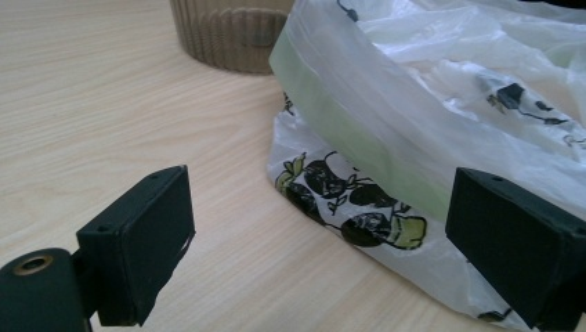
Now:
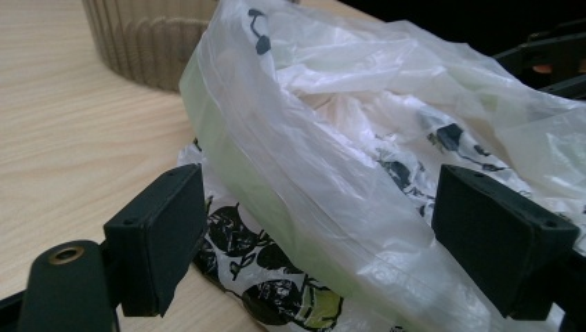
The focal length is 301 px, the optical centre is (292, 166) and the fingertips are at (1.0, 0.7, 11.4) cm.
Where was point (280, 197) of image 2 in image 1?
[378, 138]
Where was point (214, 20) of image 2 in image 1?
[301, 3]
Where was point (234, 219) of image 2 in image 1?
[324, 169]
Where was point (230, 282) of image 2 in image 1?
[330, 217]
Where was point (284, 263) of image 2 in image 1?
[372, 200]
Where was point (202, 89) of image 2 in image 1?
[296, 62]
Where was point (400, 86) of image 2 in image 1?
[458, 53]
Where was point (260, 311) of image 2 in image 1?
[357, 237]
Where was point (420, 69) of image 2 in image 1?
[479, 36]
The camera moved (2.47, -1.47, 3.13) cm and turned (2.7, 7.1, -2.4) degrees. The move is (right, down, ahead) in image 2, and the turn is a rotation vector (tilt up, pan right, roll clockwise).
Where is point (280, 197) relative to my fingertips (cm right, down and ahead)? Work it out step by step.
Same point in image 1: (378, 138)
Lens distortion: small
Corrected for the turn = (378, 138) rotated by (-2.7, -7.1, 2.4) degrees = (339, 156)
Shift in x = 339 − 280 = 59 px
Pixels from centre = 339 − 292 = 47 px
Depth = (focal length × move right − pixels from centre × move ahead) / shift = (301 × 2.47 − 47 × 3.13) / 59 = (743.47 − 147.11) / 59 = 596.36 / 59 = 10.1 cm
Right of the camera = (x − centre x) × depth / focal length = (280 − 292) × 10.1 / 301 = -0.4 cm
Down from the camera = (y − centre y) × depth / focal length = (197 − 166) × 10.1 / 301 = 1.0 cm
Offset = (right, down, depth) − fingertips = (-0.4, 1.0, 10.1) − (1.0, 0.7, 11.4) = (-1.4, 0.3, -1.3) cm
Between the fingers? yes
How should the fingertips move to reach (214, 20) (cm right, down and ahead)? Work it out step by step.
Same point in image 1: (301, 3)
Lens distortion: small
Corrected for the turn = (301, 3) rotated by (-2.7, -7.1, 2.4) degrees = (270, 20)
Shift in x = 270 − 214 = 56 px
Pixels from centre = 270 − 292 = -22 px
Depth = (focal length × move right − pixels from centre × move ahead) / shift = (301 × 2.47 − (-22) × 3.13) / 56 = (743.47 − (-68.86)) / 56 = 812.33 / 56 = 14.5 cm
Right of the camera = (x − centre x) × depth / focal length = (214 − 292) × 14.5 / 301 = -3.8 cm
Down from the camera = (y − centre y) × depth / focal length = (20 − 166) × 14.5 / 301 = -7.0 cm
Offset = (right, down, depth) − fingertips = (-3.8, -7.0, 14.5) − (1.0, 0.7, 11.4) = (-4.8, -7.7, 3.1) cm
Between the fingers? no
